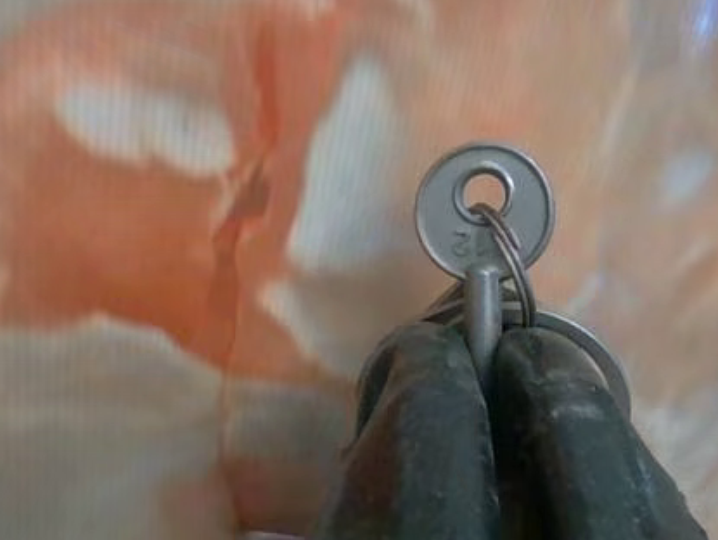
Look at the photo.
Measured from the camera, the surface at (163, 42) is 10.5cm away.
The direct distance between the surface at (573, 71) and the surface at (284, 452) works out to 8.9cm.
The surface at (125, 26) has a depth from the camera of 10.3cm.
